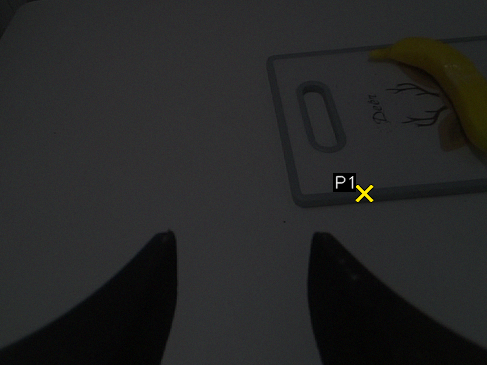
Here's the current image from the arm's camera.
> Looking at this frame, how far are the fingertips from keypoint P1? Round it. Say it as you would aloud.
Thirty centimetres
